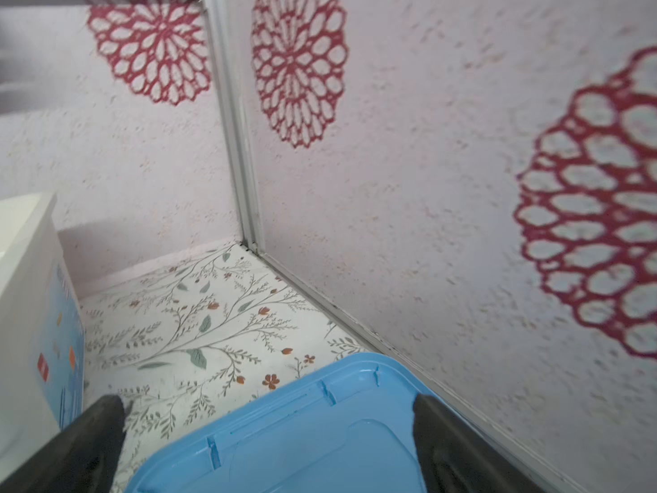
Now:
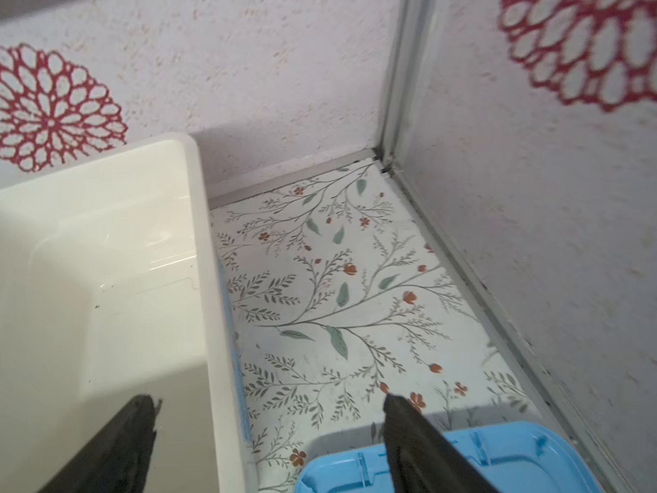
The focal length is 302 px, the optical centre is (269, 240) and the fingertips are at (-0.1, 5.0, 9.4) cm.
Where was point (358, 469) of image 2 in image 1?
[209, 457]
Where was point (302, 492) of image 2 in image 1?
out of view
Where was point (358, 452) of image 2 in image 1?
[208, 437]
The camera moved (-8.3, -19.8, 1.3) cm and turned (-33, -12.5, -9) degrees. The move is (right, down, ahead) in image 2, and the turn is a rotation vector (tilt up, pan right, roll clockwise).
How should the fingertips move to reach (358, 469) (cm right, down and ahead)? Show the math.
Same point in image 1: (209, 457)
Lens distortion: small
With the camera's turn undone = (209, 457) rotated by (33, 12.5, 9) degrees = (268, 248)
Shift in y = 248 - 469 = -221 px
Pixels from centre = 248 - 240 = 8 px
Depth = (focal length * move down - pixels from centre * move ahead) / shift = (302 * (-19.8) - 8 * 1.3) / (-221) = (-5979.6 - 10.4) / (-221) = -5990 / (-221) = 27.1 cm
Right of the camera: about 8.1 cm
Down from the camera: about 19.3 cm
From the fingertips = (right, down, depth) - fingertips = (8.1, 19.3, 27.1) - (-0.1, 5.0, 9.4) = (8.2, 14.3, 17.7) cm
Would the fingertips close on that exact spot? no
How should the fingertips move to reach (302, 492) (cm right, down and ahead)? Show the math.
Same point in image 1: out of view, so can't triangulate
Estimated depth: about 27.2 cm
Right of the camera: about 3.0 cm
Down from the camera: about 21.3 cm
From the fingertips = (right, down, depth) - fingertips = (3.0, 21.3, 27.2) - (-0.1, 5.0, 9.4) = (3.1, 16.3, 17.8) cm
Would the fingertips close on that exact spot? no
